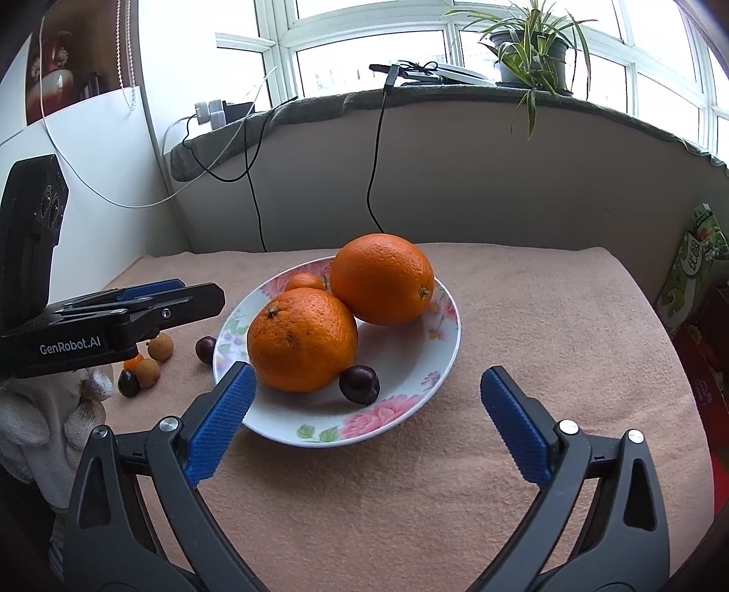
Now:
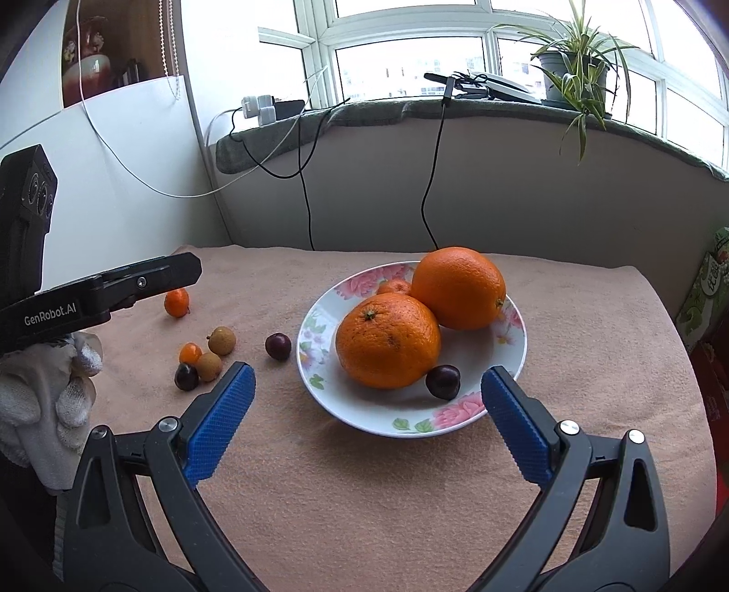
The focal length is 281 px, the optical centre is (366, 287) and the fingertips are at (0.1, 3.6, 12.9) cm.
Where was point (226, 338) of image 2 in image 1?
[162, 344]
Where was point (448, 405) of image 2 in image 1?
[363, 411]
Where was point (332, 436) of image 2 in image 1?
[247, 442]
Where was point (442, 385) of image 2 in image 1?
[356, 387]
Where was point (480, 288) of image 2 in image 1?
[396, 276]
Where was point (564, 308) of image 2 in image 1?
[519, 295]
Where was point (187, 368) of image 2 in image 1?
[128, 374]
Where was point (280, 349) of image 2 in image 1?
[208, 353]
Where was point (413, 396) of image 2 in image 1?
[330, 401]
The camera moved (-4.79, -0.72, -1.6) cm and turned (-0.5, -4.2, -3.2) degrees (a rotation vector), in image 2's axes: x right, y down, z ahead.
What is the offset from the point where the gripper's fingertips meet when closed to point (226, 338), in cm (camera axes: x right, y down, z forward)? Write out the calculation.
Match in image 1: (162, 344)
Lens distortion: too large to triangulate
Depth by eye ≈ 24.9 cm
Right of the camera ≈ -13.8 cm
Down from the camera ≈ 5.0 cm
From the fingertips = (right, down, depth) − fingertips = (-13.8, 5.0, 24.9) − (0.1, 3.6, 12.9) = (-13.9, 1.4, 12.0) cm
If I closed now, would that point be between the fingertips? no
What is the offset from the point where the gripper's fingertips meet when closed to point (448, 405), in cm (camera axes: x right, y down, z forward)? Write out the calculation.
Match in image 1: (363, 411)
Lens distortion: too large to triangulate
Depth by eye ≈ 16.4 cm
Right of the camera ≈ 5.3 cm
Down from the camera ≈ 7.6 cm
From the fingertips = (right, down, depth) − fingertips = (5.3, 7.6, 16.4) − (0.1, 3.6, 12.9) = (5.2, 4.0, 3.5) cm
If I closed now, would that point be between the fingertips? no
